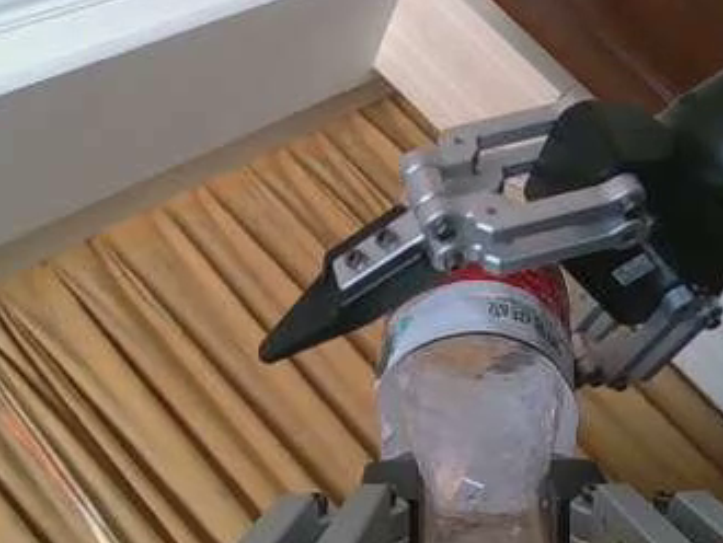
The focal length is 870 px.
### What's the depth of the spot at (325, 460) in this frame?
2.40m.

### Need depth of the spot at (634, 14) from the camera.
2.24m.

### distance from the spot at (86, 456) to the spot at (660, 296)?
2.16m.

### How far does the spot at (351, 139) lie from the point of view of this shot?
3.10m.

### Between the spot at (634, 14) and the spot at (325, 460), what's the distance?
1.47m.

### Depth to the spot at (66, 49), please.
1.85m.

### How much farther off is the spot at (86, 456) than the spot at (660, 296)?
1.96m.

